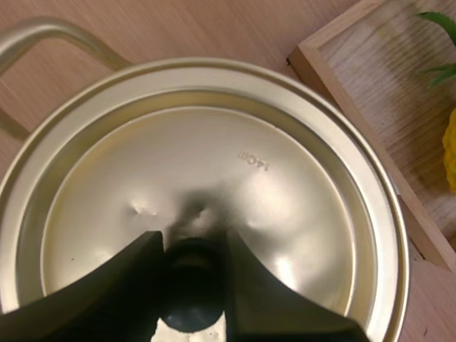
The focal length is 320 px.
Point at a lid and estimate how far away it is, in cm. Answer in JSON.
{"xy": [181, 147], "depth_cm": 13.7}
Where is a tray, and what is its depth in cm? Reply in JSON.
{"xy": [363, 60], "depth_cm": 19.7}
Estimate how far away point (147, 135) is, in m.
0.137
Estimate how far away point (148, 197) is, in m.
0.138
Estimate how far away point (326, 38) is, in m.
0.180
